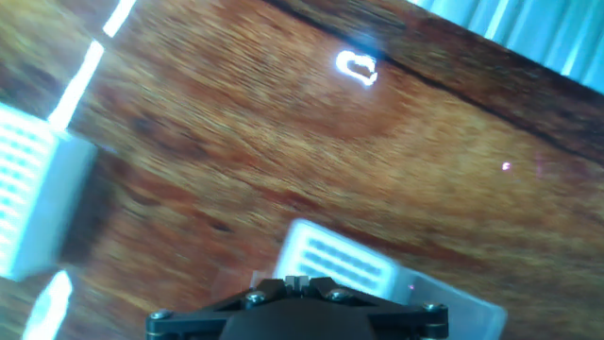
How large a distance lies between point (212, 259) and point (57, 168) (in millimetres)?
151

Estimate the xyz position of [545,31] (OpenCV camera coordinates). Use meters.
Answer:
(0.234, -0.130, 0.416)

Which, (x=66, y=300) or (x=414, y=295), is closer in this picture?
(x=414, y=295)

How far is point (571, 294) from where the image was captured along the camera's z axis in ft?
1.278

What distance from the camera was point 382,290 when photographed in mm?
336

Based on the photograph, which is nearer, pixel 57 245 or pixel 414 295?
pixel 414 295

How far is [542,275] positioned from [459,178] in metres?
0.115

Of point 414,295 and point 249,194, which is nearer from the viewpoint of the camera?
point 414,295

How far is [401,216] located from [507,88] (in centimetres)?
15.9

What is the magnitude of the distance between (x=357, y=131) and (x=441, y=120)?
0.080 metres

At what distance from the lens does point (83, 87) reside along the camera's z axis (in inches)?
15.70

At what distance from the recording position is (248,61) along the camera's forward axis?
15.92 inches

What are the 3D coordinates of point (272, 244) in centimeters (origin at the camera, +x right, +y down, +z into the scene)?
(-3.0, 7.1, 38.9)

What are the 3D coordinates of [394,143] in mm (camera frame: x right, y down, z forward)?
(85, -22, 400)

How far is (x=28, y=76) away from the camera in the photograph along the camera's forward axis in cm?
39.9

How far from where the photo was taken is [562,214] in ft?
1.299

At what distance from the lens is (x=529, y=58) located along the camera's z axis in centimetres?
41.2

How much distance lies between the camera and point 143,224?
1.274 ft

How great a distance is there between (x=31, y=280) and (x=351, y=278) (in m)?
0.285

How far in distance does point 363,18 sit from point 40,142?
0.987 feet

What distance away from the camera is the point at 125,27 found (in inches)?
15.93
